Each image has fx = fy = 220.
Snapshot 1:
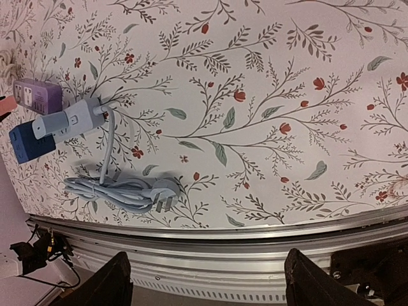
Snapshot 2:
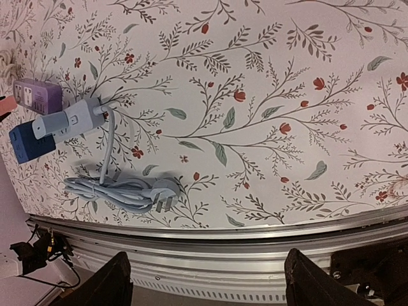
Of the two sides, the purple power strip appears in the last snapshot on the left.
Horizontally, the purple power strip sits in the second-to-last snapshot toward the left.
